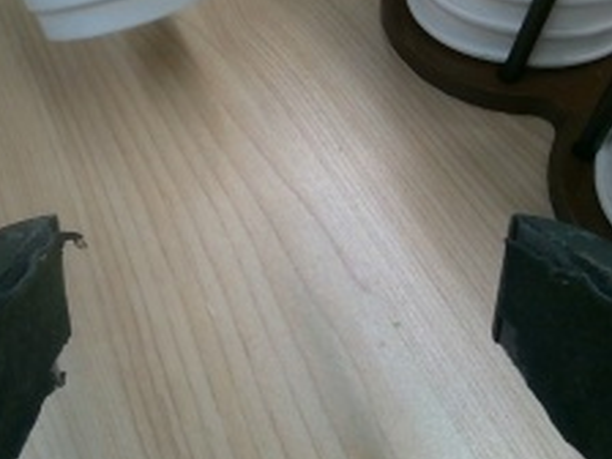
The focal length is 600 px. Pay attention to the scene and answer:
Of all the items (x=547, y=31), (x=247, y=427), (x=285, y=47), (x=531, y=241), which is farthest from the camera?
(x=285, y=47)

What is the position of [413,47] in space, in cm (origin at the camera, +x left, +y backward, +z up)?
(-4.0, -22.6, 6.8)

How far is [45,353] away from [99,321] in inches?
4.45

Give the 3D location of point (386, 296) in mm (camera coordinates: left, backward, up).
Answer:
(-25, -192, -21)

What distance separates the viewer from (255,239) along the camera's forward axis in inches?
7.94

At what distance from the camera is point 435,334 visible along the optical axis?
0.19 m

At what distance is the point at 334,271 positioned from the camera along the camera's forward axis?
19.6 cm

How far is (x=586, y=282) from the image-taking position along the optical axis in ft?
0.26

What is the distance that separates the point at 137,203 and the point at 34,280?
0.14 meters

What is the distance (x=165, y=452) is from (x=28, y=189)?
0.362 feet

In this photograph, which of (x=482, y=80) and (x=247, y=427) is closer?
(x=247, y=427)

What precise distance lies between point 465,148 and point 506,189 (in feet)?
0.07

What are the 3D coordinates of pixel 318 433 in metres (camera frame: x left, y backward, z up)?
(-0.003, -0.173, -0.058)

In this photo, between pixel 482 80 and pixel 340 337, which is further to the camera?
pixel 482 80

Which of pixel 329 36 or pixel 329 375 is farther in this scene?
pixel 329 36

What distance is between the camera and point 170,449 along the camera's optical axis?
6.74 inches

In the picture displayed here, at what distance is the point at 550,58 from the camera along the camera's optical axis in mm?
209

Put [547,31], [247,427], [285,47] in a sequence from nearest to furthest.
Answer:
[247,427]
[547,31]
[285,47]

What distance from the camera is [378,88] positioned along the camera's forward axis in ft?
0.76

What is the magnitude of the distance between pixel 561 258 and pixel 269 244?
125 mm

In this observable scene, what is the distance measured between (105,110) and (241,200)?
0.07m

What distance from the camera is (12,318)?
0.231 feet

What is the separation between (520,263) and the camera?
0.09 m
